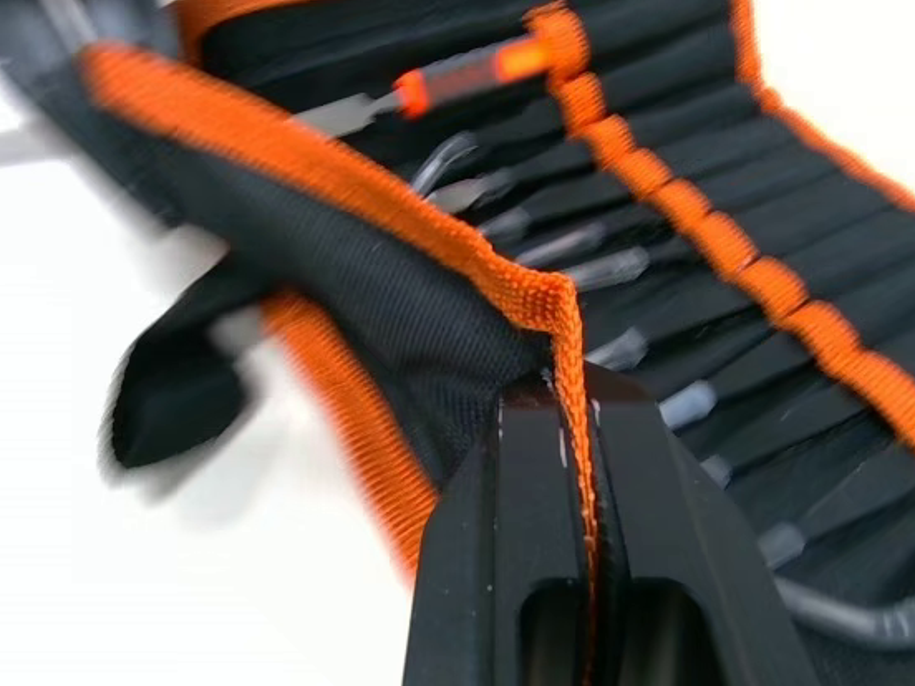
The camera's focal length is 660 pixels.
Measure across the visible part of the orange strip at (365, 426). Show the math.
Real span ~ 1.1 cm
Edges: (342, 440), (391, 412)
Span in pixels = sqrt((391 - 342)**2 + (440 - 412)**2) = 56 px
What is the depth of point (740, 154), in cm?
19.0
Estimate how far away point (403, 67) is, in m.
0.176
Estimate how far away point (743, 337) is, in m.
0.158
